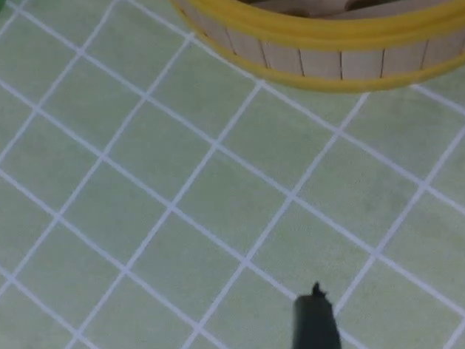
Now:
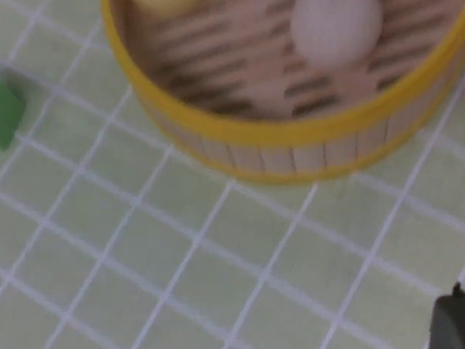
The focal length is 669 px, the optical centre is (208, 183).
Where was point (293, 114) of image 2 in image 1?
[347, 8]
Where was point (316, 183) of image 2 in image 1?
[365, 93]
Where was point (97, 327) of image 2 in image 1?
[90, 239]
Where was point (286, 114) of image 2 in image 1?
[338, 7]
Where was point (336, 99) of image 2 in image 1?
out of view
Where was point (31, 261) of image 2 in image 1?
[20, 154]
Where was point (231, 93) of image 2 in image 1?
out of view
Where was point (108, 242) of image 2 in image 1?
[109, 141]
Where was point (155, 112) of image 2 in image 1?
out of view
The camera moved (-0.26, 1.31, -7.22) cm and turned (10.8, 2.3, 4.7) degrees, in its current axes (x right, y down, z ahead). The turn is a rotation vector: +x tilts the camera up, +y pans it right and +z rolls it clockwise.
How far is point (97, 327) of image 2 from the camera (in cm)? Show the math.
In image 1: (90, 239)
Lens distortion: small
Corrected for the turn = (90, 239) rotated by (-10.8, -2.3, -4.7) degrees = (68, 382)
Parallax in y = 382 - 327 = 55 px
Pixels from centre = 382 - 183 = 199 px
Depth = (focal length * move down - pixels from centre * move ahead) / parallax = (669 * 1.31 - 199 * (-7.22)) / 55 = (876.39 - (-1436.78)) / 55 = 2313.17 / 55 = 42.1 cm
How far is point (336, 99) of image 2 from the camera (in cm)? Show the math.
In image 1: out of view, so can't triangulate
Depth by eye ≈ 39.1 cm
